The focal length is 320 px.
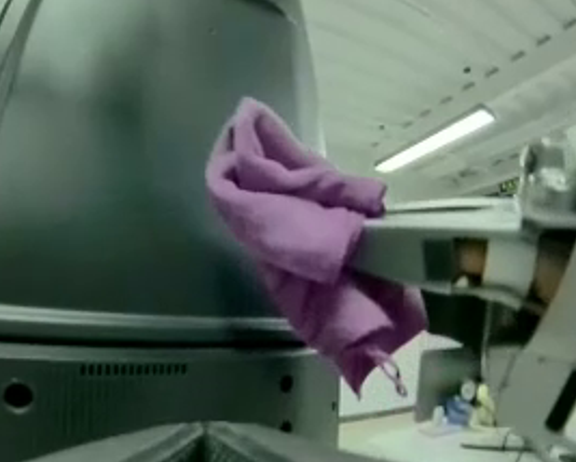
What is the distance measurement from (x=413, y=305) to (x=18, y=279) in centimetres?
21.5

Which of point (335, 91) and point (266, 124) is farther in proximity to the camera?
point (335, 91)

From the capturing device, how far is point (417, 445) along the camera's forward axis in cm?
82.9

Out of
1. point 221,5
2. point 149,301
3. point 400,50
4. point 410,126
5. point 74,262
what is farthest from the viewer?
point 410,126

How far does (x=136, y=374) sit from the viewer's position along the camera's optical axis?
13.5cm

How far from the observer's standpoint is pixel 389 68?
8.135 ft

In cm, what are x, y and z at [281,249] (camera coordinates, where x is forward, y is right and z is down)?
(16.3, -0.3, 0.9)

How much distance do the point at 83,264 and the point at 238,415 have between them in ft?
0.409

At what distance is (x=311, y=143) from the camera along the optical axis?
30.6 centimetres

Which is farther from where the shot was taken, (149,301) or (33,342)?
(149,301)

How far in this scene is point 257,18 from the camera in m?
0.306

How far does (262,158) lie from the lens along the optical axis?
16.9cm

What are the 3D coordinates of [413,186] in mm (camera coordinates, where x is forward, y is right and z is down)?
(4029, 1514, -537)

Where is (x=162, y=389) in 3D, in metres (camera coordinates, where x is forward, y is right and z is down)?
(0.142, -0.060, 0.080)

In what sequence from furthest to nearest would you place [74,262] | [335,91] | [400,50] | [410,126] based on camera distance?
[410,126] → [335,91] → [400,50] → [74,262]

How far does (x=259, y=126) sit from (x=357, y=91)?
2.888 m

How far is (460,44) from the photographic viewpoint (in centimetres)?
220.4

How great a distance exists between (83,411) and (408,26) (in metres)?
2.599

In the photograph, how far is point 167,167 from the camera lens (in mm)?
201

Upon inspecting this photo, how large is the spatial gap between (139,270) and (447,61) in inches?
114.22

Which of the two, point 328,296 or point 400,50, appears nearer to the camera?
point 328,296

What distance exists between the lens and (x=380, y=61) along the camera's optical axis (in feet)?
7.909

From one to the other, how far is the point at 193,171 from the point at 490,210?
17.6 centimetres
